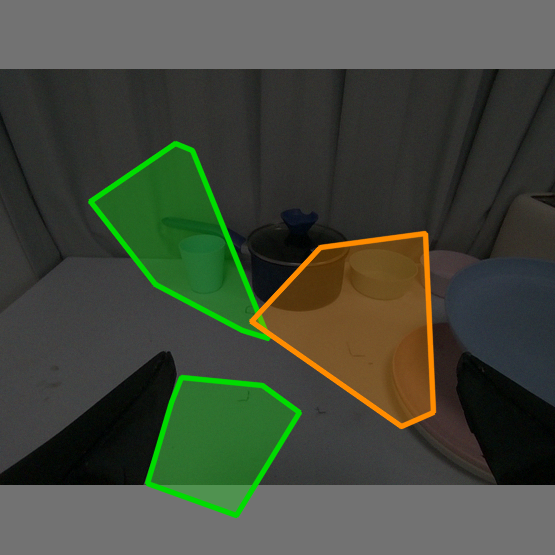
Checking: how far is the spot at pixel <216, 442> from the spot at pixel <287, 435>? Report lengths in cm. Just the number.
7.5
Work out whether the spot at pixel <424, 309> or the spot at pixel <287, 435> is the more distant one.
spot at pixel <424, 309>
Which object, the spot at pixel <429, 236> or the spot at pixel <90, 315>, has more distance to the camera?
spot at pixel <429, 236>
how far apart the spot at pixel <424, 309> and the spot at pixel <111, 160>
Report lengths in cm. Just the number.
58.0
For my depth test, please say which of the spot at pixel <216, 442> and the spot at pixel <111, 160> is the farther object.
spot at pixel <111, 160>
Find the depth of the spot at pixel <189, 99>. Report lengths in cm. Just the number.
52.2
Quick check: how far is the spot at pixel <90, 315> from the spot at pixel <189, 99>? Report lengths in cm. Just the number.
37.1
